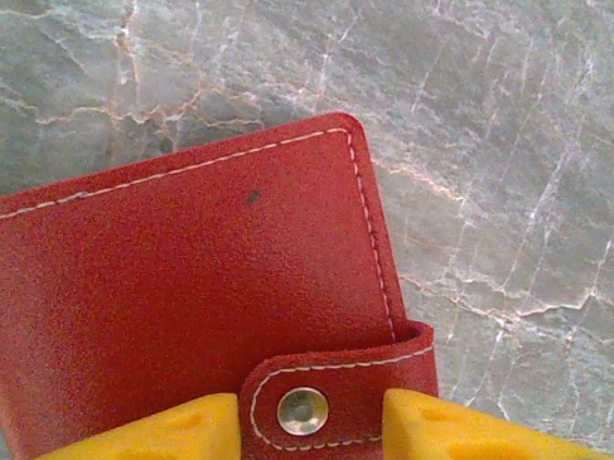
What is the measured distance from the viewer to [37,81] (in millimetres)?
91

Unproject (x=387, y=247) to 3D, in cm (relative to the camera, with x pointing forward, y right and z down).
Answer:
(9.2, 1.5, 0.3)

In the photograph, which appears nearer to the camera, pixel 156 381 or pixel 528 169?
pixel 156 381

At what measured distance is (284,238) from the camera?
0.288 ft

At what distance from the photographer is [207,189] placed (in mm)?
85

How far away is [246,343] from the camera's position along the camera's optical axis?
0.090 metres

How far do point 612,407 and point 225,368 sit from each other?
0.100 metres

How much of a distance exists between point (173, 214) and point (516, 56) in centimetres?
7.9

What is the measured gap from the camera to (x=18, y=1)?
8.8 centimetres

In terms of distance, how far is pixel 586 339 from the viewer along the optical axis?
119 mm

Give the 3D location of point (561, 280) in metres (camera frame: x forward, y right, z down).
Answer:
(0.116, 0.060, 0.012)

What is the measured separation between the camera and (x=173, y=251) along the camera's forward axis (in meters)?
0.086

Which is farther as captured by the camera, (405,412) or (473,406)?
(473,406)

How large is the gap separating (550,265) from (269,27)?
8.2cm

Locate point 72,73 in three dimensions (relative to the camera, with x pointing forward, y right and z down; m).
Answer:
(0.091, -0.044, -0.029)

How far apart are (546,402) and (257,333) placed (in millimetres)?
78

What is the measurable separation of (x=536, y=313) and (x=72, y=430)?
10.2 centimetres

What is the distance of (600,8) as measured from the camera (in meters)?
0.106

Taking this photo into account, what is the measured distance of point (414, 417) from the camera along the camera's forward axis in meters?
0.077

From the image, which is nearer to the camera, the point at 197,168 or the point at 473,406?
the point at 197,168

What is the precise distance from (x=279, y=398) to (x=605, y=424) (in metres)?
0.091
